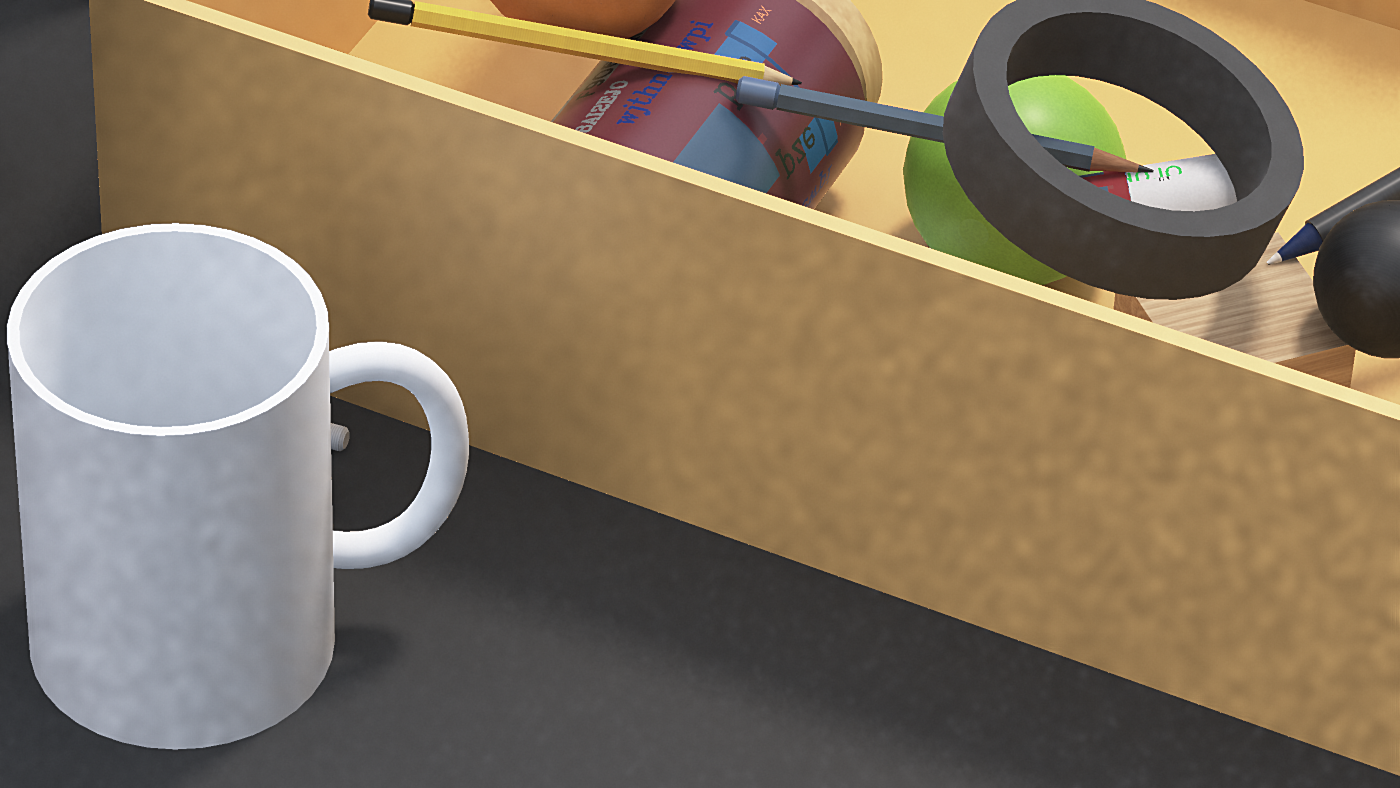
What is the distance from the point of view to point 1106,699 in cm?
145.0

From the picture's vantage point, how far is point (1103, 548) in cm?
143.0

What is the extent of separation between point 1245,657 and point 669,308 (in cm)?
17.8

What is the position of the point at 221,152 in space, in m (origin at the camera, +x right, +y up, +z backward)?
(-0.131, 0.066, -1.489)

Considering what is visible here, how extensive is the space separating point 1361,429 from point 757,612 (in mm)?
190

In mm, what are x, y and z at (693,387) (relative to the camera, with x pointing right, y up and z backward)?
(-2, 2, -1463)

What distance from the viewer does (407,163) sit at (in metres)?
1.459

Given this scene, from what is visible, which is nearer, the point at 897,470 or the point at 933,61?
the point at 897,470

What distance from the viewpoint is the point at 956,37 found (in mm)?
1654

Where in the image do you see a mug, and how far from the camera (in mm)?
[199, 517], 1372 mm

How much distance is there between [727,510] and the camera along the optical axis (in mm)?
1486

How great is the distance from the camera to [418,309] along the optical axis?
1492 millimetres

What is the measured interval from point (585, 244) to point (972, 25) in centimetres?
25.0

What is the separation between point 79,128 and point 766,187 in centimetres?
22.9

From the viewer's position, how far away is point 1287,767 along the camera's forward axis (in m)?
1.434

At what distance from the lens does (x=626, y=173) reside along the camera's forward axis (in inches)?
56.10
